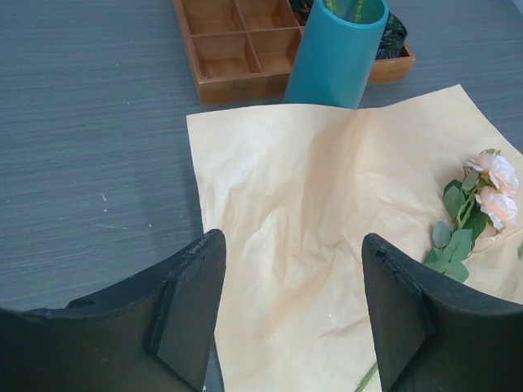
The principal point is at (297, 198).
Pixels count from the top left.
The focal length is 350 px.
Operator: Quick one: the vase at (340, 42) relative to the gripper fingertips, in meters, axes x right, y down, z forward?
Robot: (0.042, -0.163, 0.179)
Operator: Could you estimate the x, y, z coordinates of the rose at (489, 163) relative to the camera? I'd like them in meters, and the axes are x right, y down, z forward.
Robot: (0.252, -0.045, 0.461)
